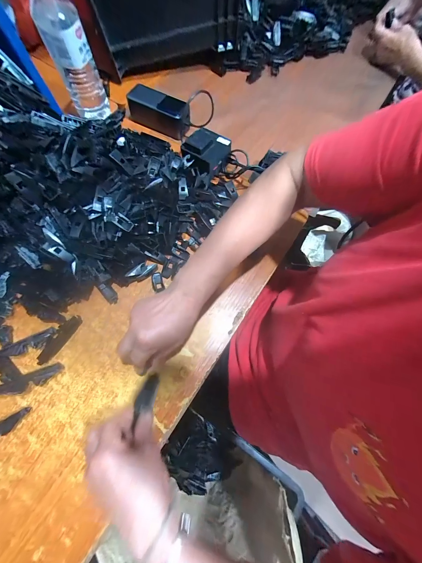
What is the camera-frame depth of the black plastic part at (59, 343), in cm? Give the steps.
Edge pixels: (79, 316), (38, 365)
Physical size parallel to the image plane: about 9.8 cm
Size in pixels = sqrt((79 - 38)^2 + (365 - 316)^2) = 64 px
Focal length: about 220 px
Depth = focal length * physical size / size in pixels = 220 * 9.8 / 64 = 33.7 cm
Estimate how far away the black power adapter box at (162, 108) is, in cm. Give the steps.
Edge pixels: (126, 97), (189, 123)
Physical size parallel to the image plane: about 14.8 cm
Size in pixels = sqrt((189 - 126)^2 + (123 - 97)^2) = 68 px
Depth = focal length * physical size / size in pixels = 220 * 14.8 / 68 = 47.9 cm
